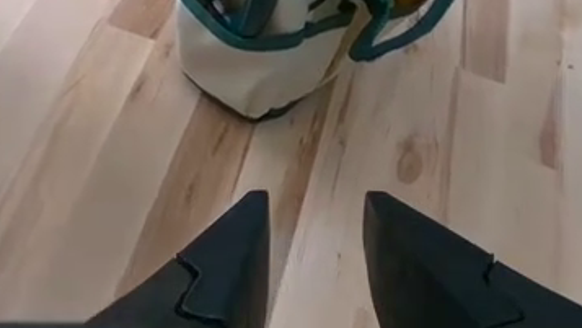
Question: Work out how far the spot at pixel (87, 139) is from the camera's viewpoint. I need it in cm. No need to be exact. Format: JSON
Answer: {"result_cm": 33}

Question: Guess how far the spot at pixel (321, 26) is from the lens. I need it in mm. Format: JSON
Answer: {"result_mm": 264}

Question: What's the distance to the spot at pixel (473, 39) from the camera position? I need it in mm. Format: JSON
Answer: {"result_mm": 440}

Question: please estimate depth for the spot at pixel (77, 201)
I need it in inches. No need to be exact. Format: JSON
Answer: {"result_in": 12}

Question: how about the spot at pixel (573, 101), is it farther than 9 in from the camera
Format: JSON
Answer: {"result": true}

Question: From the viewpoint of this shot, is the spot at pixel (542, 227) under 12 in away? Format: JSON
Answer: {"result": false}

